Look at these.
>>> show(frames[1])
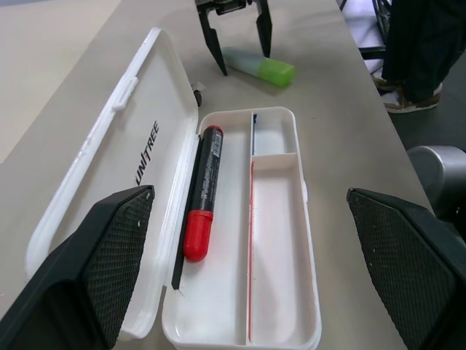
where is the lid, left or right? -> Left
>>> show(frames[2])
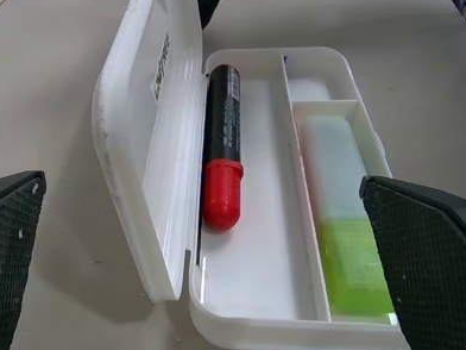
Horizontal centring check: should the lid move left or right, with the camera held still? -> Right
